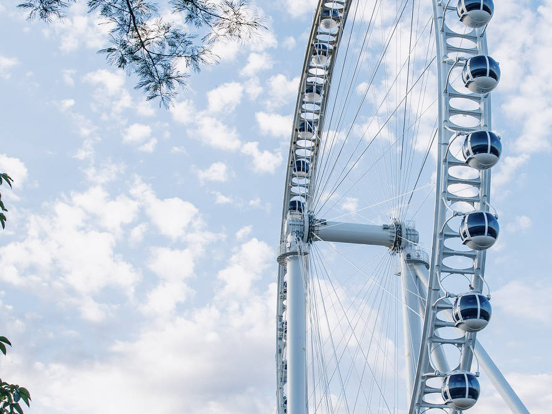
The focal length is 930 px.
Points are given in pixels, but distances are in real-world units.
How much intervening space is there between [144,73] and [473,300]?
67.0ft

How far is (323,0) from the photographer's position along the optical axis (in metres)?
39.8

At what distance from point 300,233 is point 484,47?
1578cm

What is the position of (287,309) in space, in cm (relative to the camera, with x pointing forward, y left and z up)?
(4353, -62, -478)

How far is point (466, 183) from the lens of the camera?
28589 mm

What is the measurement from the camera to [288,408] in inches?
1730

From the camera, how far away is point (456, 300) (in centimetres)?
2807

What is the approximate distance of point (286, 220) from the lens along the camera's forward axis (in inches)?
1720

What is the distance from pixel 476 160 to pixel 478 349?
11704 mm

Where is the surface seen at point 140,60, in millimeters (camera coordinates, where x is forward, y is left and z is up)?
(9042, 1235, 1373)

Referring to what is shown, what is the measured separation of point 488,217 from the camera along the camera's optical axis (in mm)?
27934

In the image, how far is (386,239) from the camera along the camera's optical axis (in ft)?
130

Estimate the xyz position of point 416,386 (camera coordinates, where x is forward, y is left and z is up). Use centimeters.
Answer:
(2948, -455, -580)

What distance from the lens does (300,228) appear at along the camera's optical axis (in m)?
43.0

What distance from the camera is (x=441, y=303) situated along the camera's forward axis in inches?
1123
